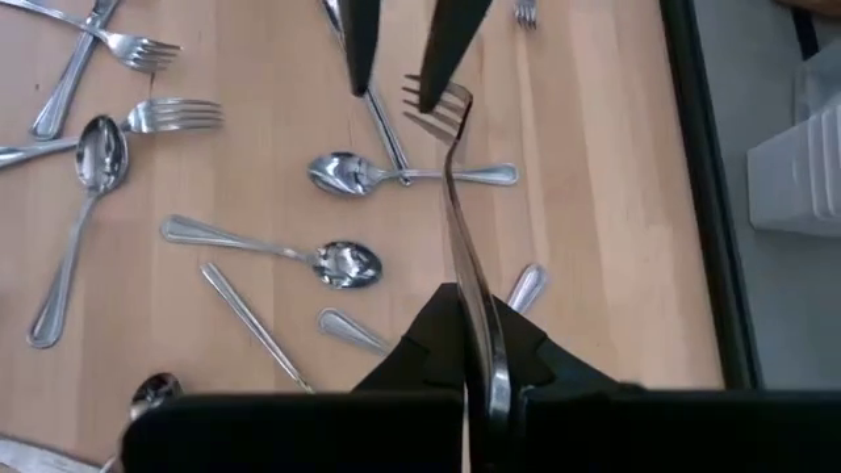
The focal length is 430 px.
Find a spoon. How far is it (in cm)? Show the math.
Pixel: (103, 149)
Opposite edges: (54, 343), (112, 120)
Size in the image = √((112 - 54)² + (343 - 120)²) = 230 px
True size ≈ 17.4 cm
Depth = focal length × true size / size in the image = 430 × 17.4 / 230 = 32.5 cm
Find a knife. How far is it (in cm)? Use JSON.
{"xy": [28, 452], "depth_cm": 30.4}
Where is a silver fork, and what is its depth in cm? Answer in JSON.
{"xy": [523, 20], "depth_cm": 41.1}
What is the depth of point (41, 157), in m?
0.34
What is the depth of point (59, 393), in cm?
31.4
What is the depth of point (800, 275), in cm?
135.6
